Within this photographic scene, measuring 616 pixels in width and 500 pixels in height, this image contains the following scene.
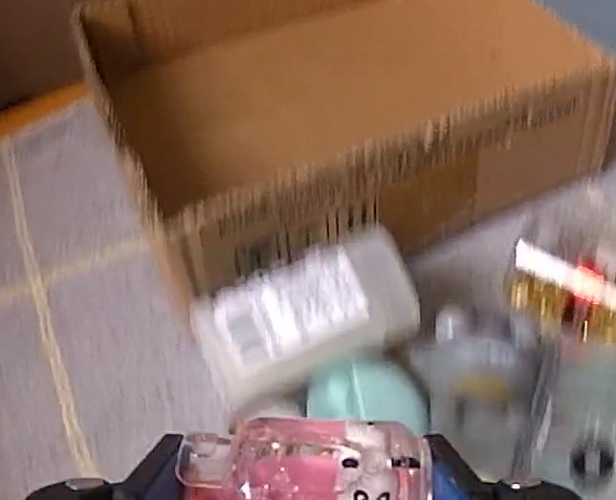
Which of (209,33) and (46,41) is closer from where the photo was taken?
(209,33)

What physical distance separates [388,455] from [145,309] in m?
0.241

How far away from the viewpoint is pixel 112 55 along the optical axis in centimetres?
47.0

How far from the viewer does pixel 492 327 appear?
279 mm

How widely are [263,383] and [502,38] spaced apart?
0.287 m

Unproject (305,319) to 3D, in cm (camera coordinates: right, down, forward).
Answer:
(-0.1, 2.6, 26.8)

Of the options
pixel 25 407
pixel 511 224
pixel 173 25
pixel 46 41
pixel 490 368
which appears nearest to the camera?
pixel 490 368

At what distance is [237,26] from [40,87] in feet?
2.062

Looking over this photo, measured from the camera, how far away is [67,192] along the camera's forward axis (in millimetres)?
417

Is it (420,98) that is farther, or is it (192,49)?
(192,49)

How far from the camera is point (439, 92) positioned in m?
0.431

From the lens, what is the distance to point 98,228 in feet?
1.289

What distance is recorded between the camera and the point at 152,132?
426 mm

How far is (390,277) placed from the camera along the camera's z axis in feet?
0.905

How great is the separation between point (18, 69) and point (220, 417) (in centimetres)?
85.7

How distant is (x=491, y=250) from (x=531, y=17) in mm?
148

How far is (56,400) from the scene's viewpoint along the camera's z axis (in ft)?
1.034

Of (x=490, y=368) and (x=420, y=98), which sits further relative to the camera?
(x=420, y=98)

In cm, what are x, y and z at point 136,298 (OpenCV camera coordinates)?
(-8.7, 2.4, 35.6)

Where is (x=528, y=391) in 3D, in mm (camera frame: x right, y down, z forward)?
(86, 54, 264)

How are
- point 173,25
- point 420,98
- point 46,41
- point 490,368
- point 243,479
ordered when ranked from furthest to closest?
point 46,41 > point 173,25 > point 420,98 > point 490,368 > point 243,479

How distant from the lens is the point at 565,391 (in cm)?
21.1
